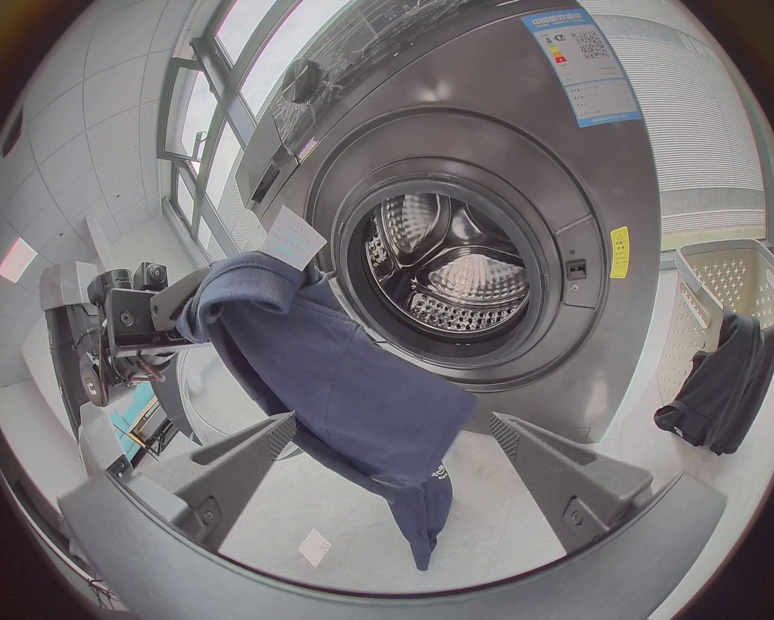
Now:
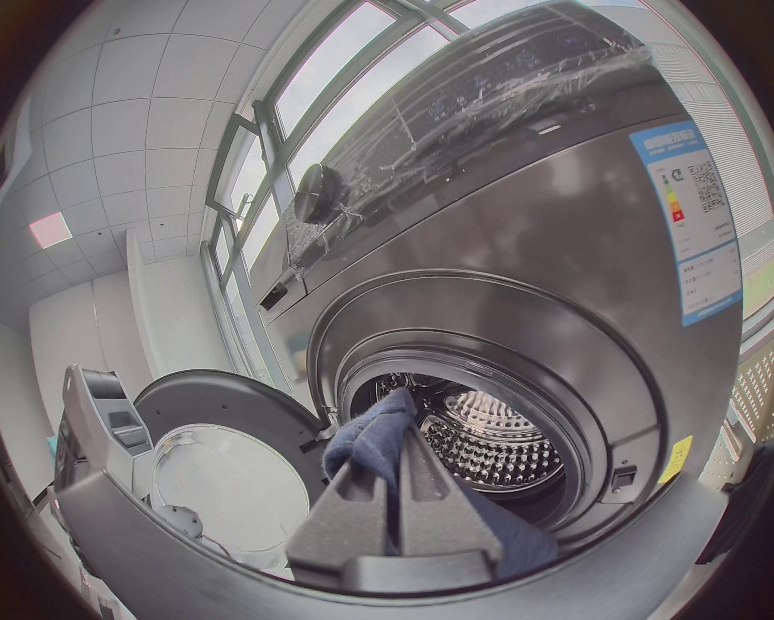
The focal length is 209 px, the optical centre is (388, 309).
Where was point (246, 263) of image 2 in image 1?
[212, 202]
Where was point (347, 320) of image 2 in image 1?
[336, 174]
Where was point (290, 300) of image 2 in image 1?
[283, 177]
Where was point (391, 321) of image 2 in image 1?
[372, 161]
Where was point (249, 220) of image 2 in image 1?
[207, 158]
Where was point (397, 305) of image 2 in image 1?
[375, 145]
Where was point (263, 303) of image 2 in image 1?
[254, 197]
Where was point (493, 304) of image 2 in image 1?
[441, 126]
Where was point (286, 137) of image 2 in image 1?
[232, 63]
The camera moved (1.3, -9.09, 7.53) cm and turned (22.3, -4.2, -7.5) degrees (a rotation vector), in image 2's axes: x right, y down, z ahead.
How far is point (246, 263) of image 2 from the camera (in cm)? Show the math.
Same point in image 1: (212, 202)
Lens distortion: too large to triangulate
Depth ≈ 237.7 cm
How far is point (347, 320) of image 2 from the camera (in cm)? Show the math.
Same point in image 1: (336, 174)
Lens distortion: too large to triangulate
Depth ≈ 22.4 cm
